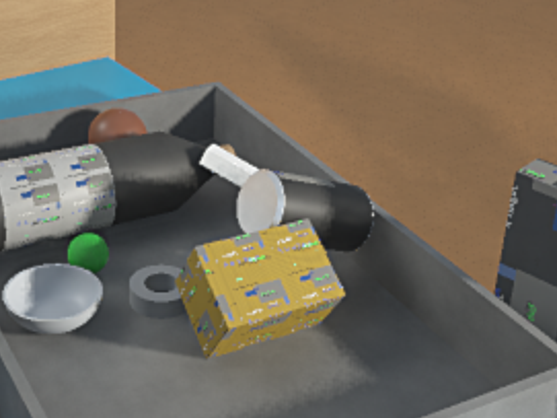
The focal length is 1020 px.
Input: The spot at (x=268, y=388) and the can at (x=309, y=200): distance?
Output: approx. 17.3 cm
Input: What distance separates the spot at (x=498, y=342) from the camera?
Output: approx. 89.1 cm
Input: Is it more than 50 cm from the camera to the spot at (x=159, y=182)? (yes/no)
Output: yes
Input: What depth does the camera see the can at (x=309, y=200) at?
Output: approx. 94.4 cm
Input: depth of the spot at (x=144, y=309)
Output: approx. 95.0 cm
